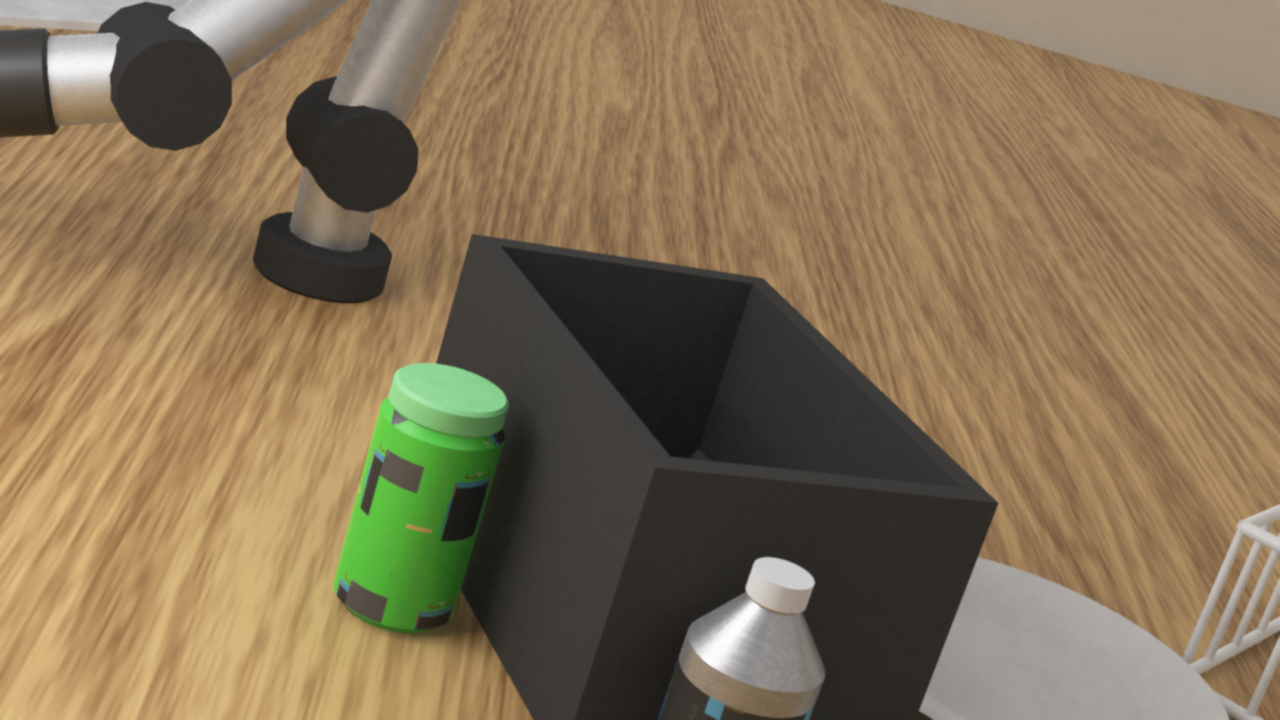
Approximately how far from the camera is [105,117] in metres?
1.403

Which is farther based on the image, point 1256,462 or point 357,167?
point 1256,462

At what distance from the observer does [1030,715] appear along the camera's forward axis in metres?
1.254

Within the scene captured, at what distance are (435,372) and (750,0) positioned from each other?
228.0 cm

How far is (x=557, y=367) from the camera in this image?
111.6 cm

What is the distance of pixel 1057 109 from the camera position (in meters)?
3.205

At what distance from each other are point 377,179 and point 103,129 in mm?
365

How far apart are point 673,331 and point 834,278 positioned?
0.715 metres

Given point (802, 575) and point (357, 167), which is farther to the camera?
point (357, 167)

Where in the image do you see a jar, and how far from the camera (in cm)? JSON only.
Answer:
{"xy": [421, 498], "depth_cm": 110.1}

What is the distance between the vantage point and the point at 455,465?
1.097m

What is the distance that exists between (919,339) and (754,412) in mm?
633

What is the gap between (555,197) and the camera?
1.990 metres

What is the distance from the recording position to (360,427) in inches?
53.98

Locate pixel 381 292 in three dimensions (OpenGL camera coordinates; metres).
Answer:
(-0.196, 0.051, -1.599)

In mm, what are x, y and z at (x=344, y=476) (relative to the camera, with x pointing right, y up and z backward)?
(-182, -72, -1296)

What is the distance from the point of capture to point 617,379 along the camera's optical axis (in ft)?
4.314

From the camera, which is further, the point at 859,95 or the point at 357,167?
the point at 859,95
